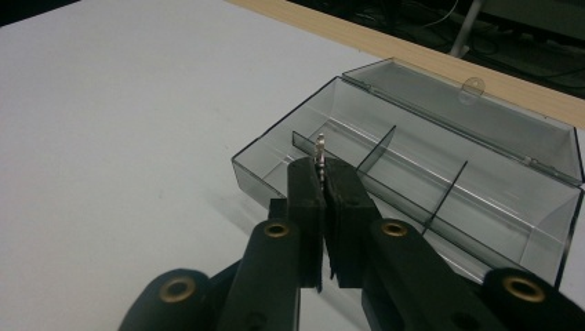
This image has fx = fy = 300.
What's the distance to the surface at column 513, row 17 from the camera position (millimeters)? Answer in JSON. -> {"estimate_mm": 1473}
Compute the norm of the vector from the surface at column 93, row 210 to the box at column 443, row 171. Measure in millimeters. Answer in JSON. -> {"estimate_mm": 272}
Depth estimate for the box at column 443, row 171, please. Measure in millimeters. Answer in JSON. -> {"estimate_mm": 240}
